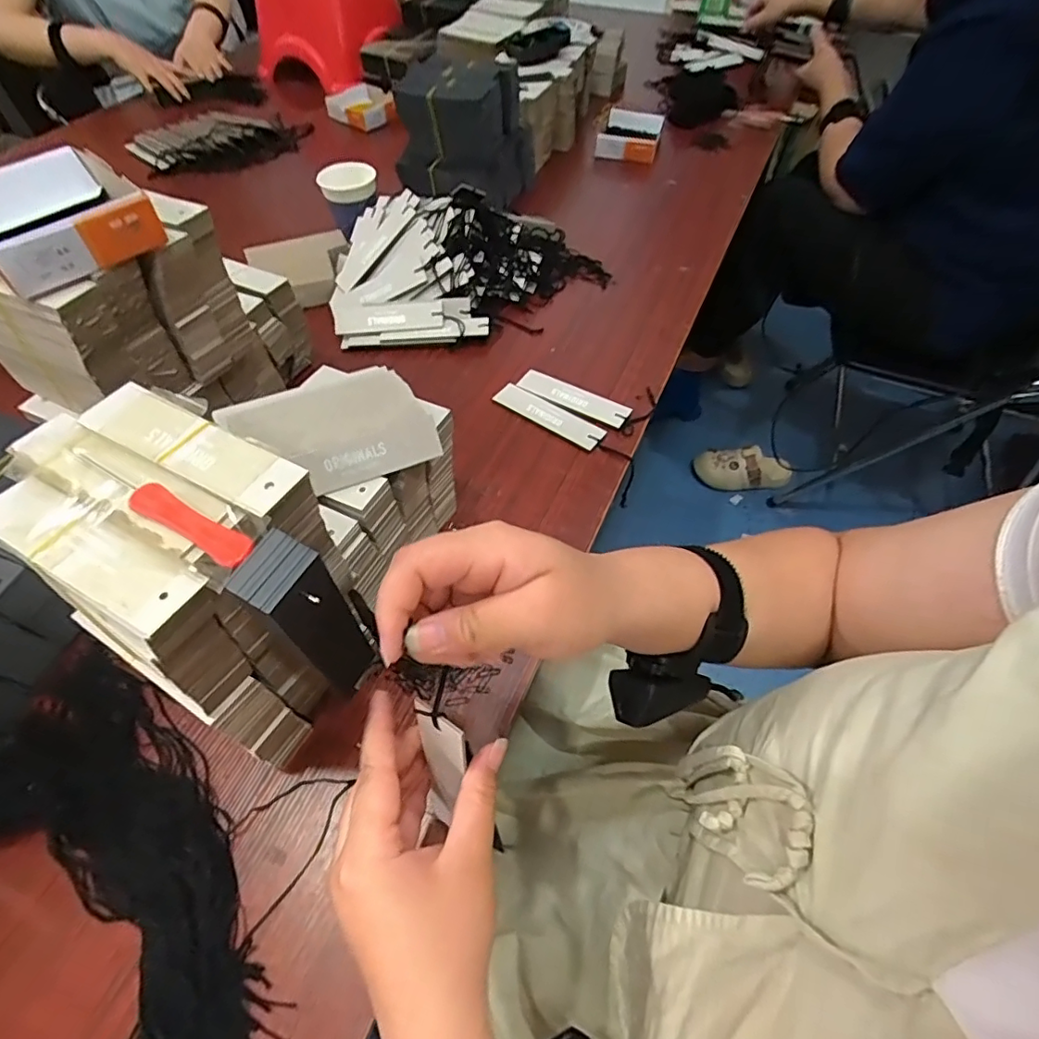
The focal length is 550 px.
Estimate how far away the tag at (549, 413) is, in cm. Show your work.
Edge pixels: (498, 391), (600, 443)
True span ≈ 12.0 cm
Apparent span = √((600 - 498)² + (443 - 391)²) = 114 px
Depth = focal length × true span / apparent span = 550 × 12.0 / 114 = 57.9 cm
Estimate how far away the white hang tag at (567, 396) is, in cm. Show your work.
Edge pixels: (520, 378), (626, 420)
True span ≈ 12.0 cm
Apparent span = √((626 - 520)² + (420 - 378)²) = 114 px
Depth = focal length × true span / apparent span = 550 × 12.0 / 114 = 57.9 cm
